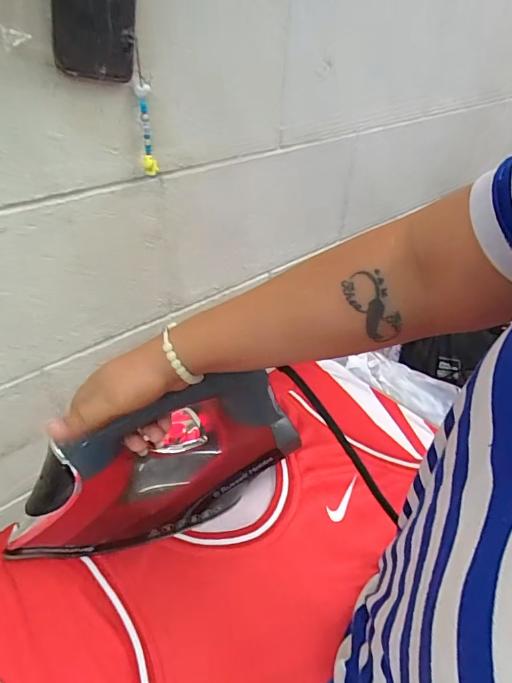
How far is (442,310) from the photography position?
1.044 ft

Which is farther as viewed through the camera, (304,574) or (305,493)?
(305,493)

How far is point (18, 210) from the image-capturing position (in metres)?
0.464

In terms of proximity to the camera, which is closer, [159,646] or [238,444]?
[159,646]

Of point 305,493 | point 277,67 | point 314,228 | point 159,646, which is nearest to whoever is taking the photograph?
point 159,646

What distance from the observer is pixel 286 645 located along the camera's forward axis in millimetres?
392

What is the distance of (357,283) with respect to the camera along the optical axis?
324 mm

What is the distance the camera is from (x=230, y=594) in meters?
0.419

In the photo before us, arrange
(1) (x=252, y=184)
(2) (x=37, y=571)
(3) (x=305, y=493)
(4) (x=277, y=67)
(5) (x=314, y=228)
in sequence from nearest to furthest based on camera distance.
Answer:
1. (2) (x=37, y=571)
2. (3) (x=305, y=493)
3. (4) (x=277, y=67)
4. (1) (x=252, y=184)
5. (5) (x=314, y=228)

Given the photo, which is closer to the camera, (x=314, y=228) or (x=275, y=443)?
(x=275, y=443)

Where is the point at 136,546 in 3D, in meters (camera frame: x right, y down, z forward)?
(-0.118, 0.203, 0.445)

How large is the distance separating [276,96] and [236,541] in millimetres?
584

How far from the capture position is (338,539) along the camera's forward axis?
0.468 meters

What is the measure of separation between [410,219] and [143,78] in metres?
0.343

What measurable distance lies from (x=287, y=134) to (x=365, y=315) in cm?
45.7

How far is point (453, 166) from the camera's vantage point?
1181mm

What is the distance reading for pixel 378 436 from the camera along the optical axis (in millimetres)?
575

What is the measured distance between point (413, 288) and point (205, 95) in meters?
0.419

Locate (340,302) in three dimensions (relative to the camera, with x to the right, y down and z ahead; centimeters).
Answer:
(6.2, -2.9, 33.0)

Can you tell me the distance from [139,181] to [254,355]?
0.300 meters

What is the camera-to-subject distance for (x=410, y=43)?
0.783 m

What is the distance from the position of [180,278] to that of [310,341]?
1.185ft

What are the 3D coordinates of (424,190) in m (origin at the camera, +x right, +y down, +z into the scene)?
(0.435, -0.390, 1.160)
